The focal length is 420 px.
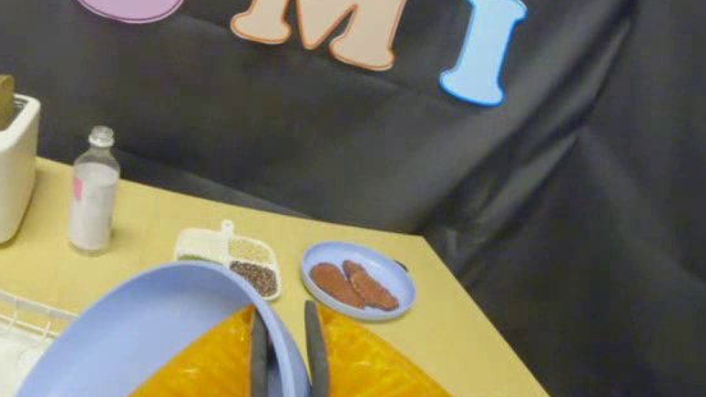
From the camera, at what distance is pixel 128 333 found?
197mm

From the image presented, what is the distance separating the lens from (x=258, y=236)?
691 mm

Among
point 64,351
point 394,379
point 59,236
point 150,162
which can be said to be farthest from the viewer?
point 150,162

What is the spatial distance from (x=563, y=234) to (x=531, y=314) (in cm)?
25.2

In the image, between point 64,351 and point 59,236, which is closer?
point 64,351

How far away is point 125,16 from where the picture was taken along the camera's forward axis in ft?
2.07

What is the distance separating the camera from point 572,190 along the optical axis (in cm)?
99.3

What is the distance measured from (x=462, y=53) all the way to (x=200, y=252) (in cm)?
68.1

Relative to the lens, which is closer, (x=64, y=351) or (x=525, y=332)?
(x=64, y=351)

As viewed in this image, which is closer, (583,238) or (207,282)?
(207,282)

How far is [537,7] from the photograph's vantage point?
0.81 m

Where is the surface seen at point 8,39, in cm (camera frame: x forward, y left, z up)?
(57.3, 69.3, 35.1)

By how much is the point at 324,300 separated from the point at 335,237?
0.21m

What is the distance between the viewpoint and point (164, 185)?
82.5 centimetres

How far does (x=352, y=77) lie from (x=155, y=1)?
0.42 metres

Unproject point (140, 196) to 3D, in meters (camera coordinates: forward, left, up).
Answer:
(0.657, 0.364, -0.005)

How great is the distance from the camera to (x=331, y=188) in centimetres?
90.3

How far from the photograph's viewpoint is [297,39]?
733mm

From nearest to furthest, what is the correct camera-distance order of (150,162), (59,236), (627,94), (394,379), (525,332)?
(394,379), (59,236), (150,162), (627,94), (525,332)

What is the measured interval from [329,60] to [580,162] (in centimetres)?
70.9

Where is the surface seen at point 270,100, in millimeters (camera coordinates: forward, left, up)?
(782, 159, 217)

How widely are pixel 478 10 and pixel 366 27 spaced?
26.1 centimetres

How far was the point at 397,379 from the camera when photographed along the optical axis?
0.09 meters
